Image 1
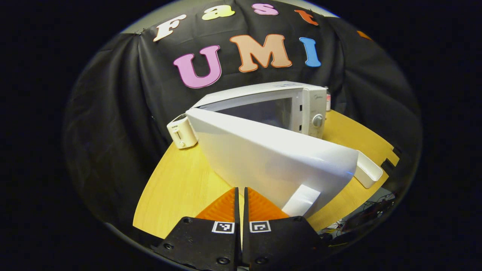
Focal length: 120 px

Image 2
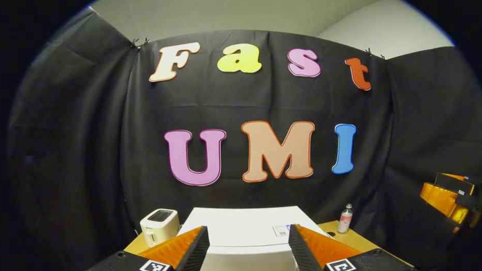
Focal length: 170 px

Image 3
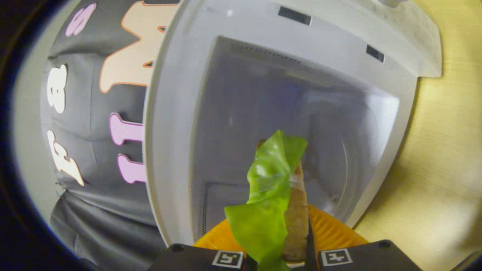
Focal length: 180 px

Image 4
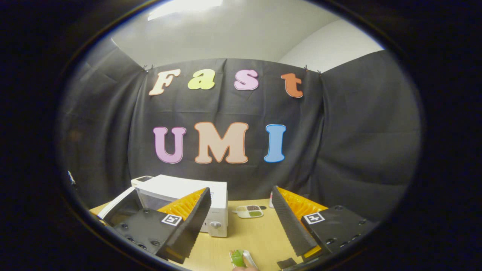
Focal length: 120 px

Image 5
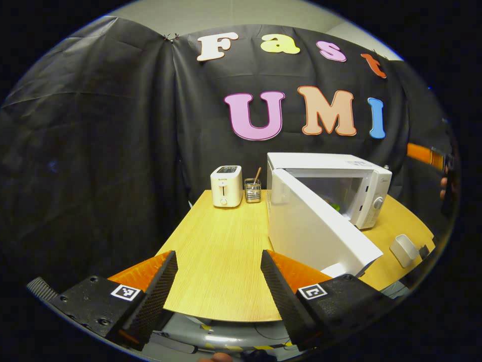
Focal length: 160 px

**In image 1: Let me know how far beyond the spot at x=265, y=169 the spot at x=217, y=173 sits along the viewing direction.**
8.7 in

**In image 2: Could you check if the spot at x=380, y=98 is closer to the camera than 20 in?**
no

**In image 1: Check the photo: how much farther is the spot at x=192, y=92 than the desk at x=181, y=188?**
12.6 in

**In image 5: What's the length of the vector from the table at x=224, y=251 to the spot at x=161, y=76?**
37.3 in

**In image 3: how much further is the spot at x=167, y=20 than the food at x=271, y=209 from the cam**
13.8 in

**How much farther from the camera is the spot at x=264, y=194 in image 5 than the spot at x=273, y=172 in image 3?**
27.1 in

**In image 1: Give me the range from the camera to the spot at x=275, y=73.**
24.2 in

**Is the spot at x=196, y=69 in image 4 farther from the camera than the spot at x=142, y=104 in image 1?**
yes

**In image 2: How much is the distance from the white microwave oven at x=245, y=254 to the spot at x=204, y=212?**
10.0 in

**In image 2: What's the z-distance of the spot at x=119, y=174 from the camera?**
26.5 in

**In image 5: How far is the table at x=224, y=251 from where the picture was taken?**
16.1 in

